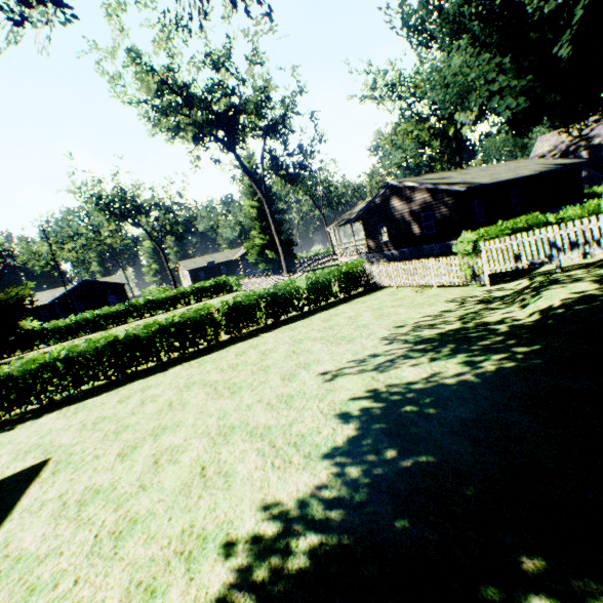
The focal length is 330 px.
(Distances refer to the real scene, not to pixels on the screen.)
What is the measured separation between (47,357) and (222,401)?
7823mm

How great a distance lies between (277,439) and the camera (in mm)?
6058

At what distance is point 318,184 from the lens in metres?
64.8

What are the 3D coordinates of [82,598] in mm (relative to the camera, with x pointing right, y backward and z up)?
(-2539, -3837, -3455)

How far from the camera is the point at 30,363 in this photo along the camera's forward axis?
38.2ft

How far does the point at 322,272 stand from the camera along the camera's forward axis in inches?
686

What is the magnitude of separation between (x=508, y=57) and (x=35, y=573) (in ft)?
104

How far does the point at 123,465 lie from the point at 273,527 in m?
4.04

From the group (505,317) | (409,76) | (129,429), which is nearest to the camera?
(129,429)

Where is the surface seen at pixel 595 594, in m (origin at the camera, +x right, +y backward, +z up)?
(2.41, -2.59, -2.40)

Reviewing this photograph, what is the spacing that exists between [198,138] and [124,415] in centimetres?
2535

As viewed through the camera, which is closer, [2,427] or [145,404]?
[145,404]

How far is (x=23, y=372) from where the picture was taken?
11466mm

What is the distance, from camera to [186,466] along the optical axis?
19.6 feet

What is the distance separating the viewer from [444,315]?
1079 cm

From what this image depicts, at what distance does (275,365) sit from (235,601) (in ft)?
22.6

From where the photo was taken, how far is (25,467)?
762 centimetres

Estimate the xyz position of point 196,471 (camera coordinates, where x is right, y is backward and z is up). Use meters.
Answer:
(-1.82, -5.73, -2.96)

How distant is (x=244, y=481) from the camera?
202 inches

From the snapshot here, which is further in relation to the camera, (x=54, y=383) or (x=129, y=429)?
(x=54, y=383)

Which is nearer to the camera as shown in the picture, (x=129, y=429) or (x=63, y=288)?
(x=129, y=429)

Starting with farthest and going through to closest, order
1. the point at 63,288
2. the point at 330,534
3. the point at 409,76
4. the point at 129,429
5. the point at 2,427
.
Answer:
the point at 63,288, the point at 409,76, the point at 2,427, the point at 129,429, the point at 330,534

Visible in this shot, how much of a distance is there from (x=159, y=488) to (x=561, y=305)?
32.4 feet
